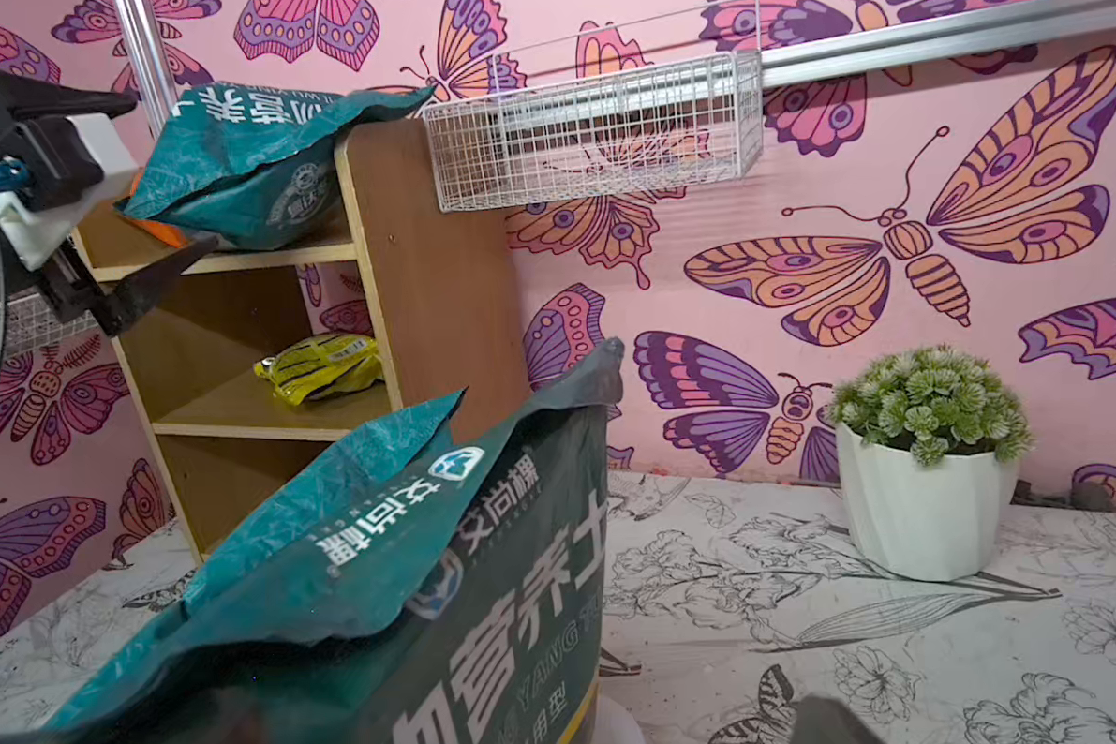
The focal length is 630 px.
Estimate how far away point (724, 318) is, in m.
0.699
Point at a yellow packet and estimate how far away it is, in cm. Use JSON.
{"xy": [328, 364], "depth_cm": 60.9}
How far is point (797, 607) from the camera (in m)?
0.531
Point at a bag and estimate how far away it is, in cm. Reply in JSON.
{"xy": [241, 173], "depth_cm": 42.5}
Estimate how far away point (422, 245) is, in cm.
55.0
